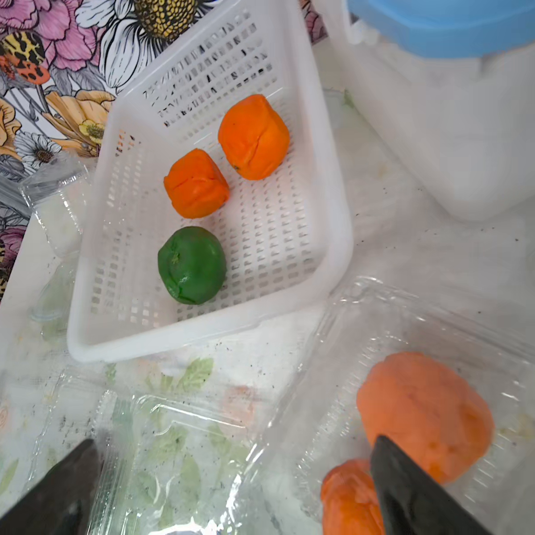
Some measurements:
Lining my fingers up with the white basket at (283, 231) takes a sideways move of five centimetres right.
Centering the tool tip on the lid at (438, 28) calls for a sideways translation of six centimetres right.
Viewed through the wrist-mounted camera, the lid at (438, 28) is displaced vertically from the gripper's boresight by eleven centimetres up.
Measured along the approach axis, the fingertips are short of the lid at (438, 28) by six centimetres.
